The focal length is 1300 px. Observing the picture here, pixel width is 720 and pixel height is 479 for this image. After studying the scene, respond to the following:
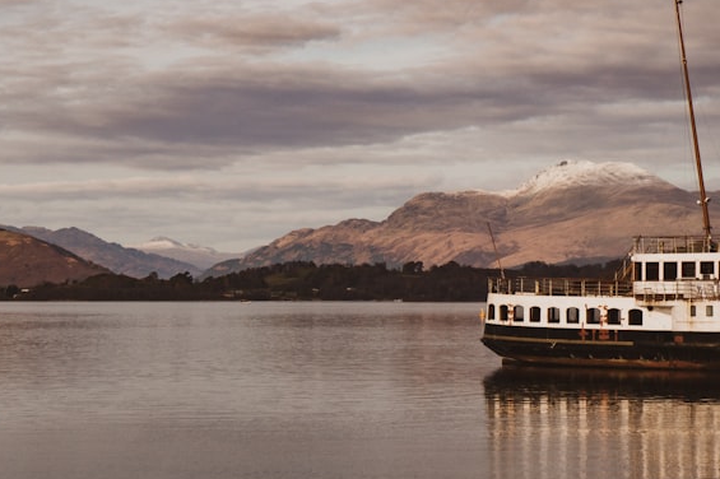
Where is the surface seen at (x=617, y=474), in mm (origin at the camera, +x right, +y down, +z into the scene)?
(8334, 7610, 42177)

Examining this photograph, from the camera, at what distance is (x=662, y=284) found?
77.5 m

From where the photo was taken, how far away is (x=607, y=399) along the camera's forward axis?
225 feet

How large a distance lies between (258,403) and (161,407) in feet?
18.1

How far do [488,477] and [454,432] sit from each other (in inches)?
544

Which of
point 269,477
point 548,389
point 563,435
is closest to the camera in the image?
point 269,477

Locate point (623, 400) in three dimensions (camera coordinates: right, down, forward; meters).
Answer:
(13.71, 8.38, 67.68)

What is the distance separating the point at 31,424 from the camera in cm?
6037

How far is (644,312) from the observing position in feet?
254

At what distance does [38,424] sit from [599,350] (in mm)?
34764

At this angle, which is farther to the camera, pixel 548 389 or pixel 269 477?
pixel 548 389

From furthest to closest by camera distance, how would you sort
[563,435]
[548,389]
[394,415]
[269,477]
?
[548,389], [394,415], [563,435], [269,477]

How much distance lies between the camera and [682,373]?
252 ft

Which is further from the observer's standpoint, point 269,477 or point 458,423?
point 458,423

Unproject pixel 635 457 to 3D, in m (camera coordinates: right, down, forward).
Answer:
(9.77, 7.76, 46.22)

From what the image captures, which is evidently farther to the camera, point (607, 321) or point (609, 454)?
point (607, 321)

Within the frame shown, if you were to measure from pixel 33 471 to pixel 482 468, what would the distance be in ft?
50.3

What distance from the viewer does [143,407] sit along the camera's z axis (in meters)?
69.2

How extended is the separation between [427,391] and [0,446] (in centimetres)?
3246

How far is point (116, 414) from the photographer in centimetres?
6530

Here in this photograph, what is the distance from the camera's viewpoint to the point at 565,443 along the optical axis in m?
51.1

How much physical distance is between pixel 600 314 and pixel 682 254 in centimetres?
611

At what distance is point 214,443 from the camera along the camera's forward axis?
53.0 m
